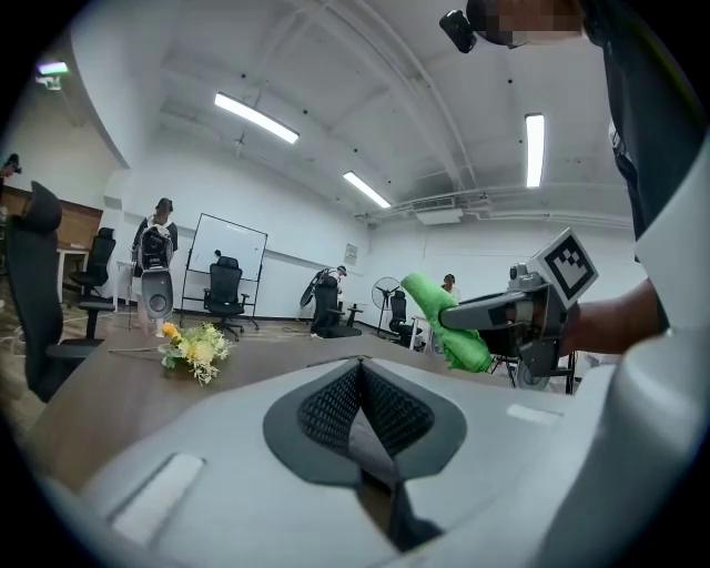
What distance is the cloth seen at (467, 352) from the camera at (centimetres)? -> 16.4 cm.
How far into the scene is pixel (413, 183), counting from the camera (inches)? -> 122.8 in.
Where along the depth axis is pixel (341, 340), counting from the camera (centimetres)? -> 83.1 cm.
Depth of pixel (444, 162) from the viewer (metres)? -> 2.235 m.
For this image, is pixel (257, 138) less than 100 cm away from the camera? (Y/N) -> N.
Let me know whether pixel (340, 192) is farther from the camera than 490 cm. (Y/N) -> N.
